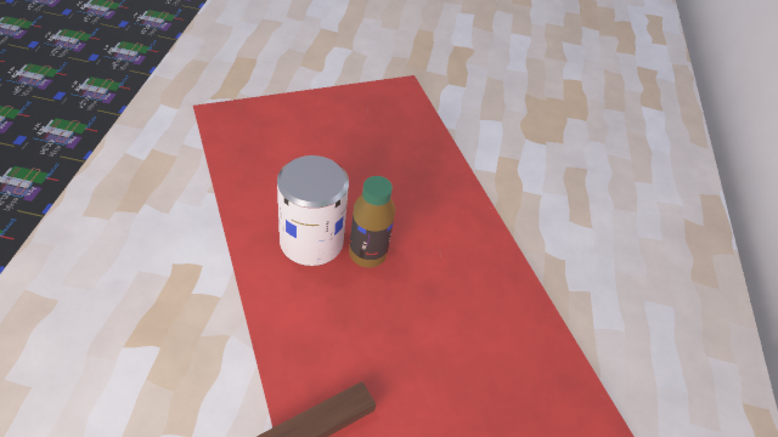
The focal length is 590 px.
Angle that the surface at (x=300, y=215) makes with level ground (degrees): 90
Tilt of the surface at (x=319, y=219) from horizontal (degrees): 90
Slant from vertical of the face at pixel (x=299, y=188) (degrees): 90
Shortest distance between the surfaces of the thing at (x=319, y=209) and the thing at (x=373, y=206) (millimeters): 8
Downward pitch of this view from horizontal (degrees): 50
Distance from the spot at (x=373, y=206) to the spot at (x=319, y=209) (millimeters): 57
